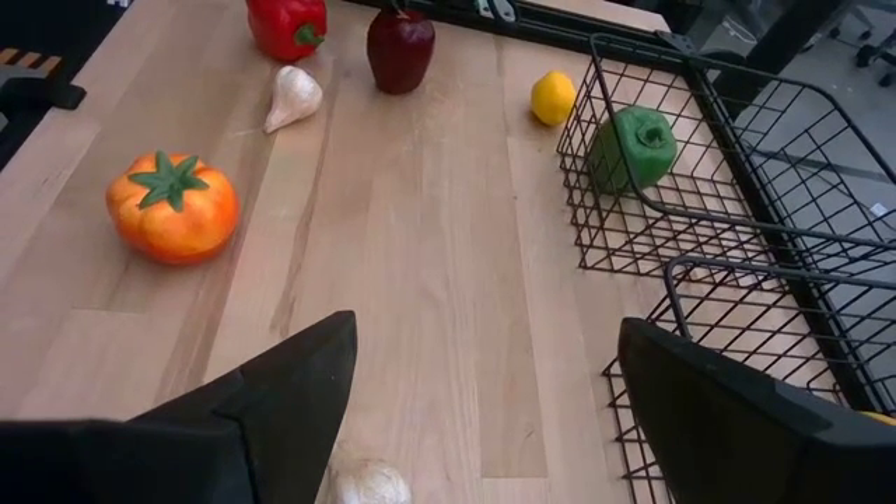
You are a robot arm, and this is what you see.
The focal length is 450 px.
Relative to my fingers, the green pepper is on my right.
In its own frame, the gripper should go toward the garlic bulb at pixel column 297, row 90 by 152 mm to the left and 52 mm up.
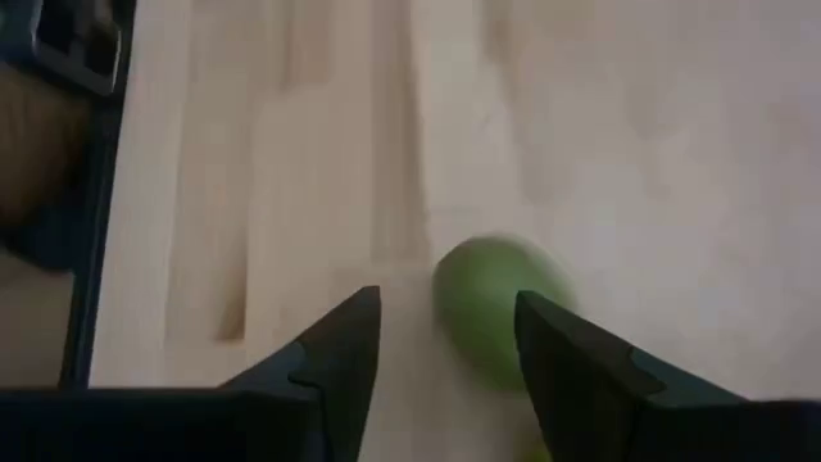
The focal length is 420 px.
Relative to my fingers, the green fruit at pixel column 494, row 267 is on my right.
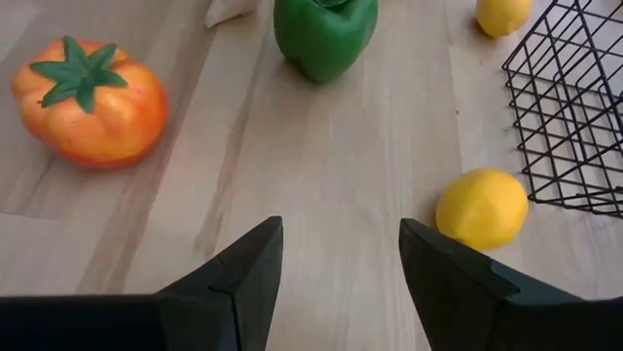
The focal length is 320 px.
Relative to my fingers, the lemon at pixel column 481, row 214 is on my right.
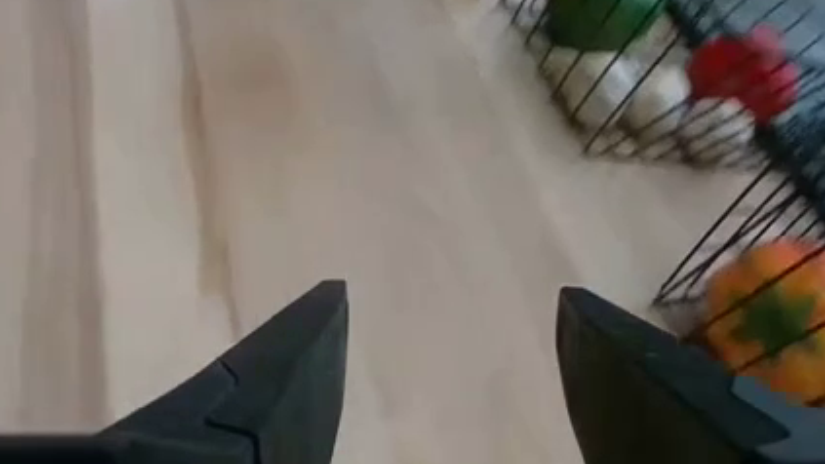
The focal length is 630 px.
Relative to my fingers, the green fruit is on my right.
